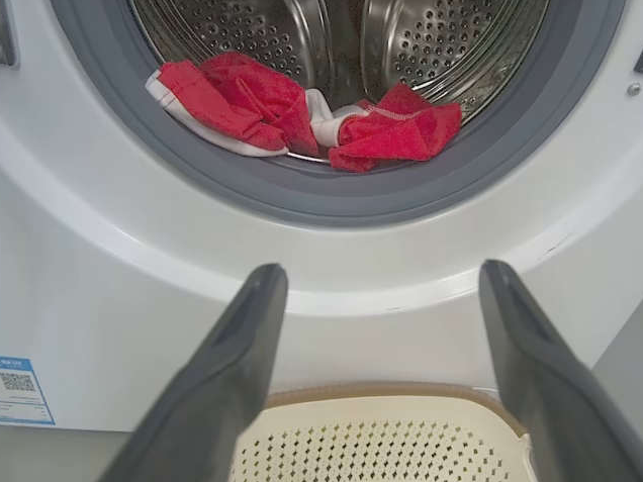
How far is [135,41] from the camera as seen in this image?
1.045ft

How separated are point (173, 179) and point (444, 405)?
1.043ft

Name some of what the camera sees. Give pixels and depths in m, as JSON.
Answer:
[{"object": "clothes", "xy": [300, 111], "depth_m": 0.393}]

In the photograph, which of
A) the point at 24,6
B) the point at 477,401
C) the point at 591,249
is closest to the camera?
the point at 24,6

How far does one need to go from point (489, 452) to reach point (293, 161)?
327 millimetres

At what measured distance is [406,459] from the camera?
1.685 ft

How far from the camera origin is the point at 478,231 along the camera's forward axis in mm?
371

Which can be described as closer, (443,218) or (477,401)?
(443,218)

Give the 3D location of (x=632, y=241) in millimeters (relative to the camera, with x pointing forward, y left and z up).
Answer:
(351, -235, -1)

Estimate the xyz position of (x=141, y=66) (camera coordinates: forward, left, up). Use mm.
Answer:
(316, 113, 110)

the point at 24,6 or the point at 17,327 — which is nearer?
the point at 24,6

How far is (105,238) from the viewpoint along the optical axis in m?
0.367

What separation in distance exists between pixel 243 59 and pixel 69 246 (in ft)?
0.640

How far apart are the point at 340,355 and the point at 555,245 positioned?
0.204 m

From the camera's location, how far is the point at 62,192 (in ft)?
1.143

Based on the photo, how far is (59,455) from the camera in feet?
1.727

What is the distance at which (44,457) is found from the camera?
52.4 centimetres

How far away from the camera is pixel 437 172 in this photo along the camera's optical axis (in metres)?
0.349
